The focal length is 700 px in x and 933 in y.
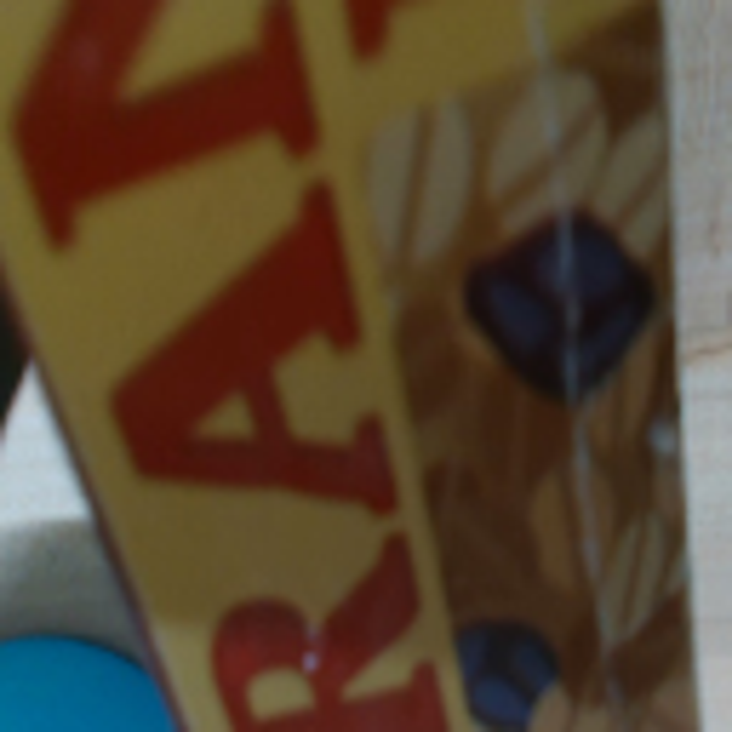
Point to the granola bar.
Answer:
[345,374]

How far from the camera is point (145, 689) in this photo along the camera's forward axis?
0.622ft
